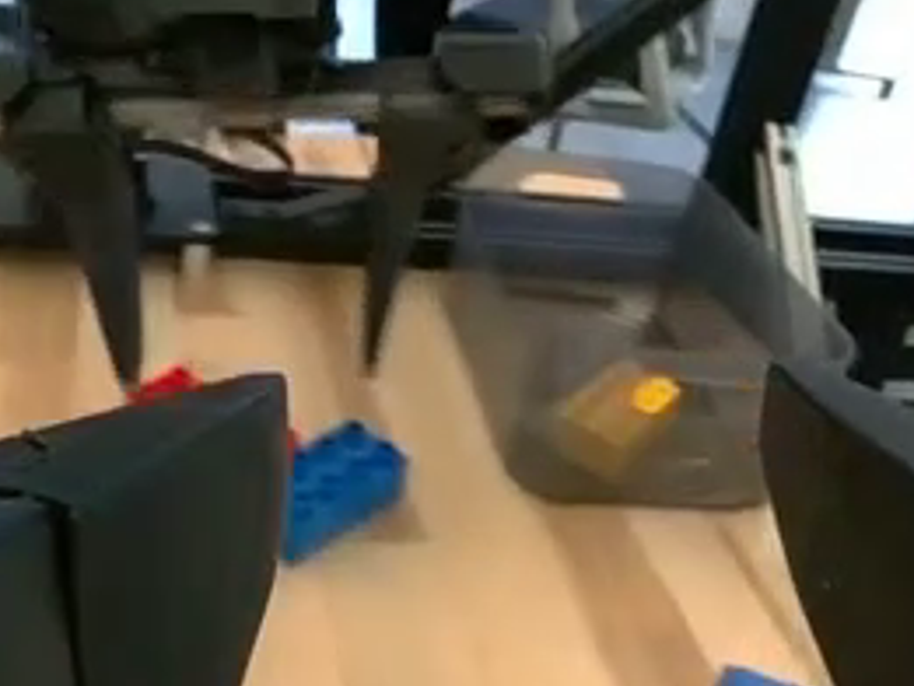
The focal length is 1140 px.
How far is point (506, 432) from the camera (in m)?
0.480
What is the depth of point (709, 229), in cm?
60.7
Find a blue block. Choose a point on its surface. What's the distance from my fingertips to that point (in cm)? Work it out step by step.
Where the fingertips would meet: at (523, 419), depth ≈ 11.0 cm
Blue block: at (348, 474), depth ≈ 43.1 cm
Forward = object depth - fingertip depth = 43.1 - 11.0 = 32.1 cm
Right of the fingertips ≈ -3.7 cm
Down from the fingertips ≈ 7.7 cm
Distance = √(forward² + right² + down²) = √(32.1² + (-3.7)² + 7.7²) = 33.2 cm
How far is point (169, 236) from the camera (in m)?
0.575
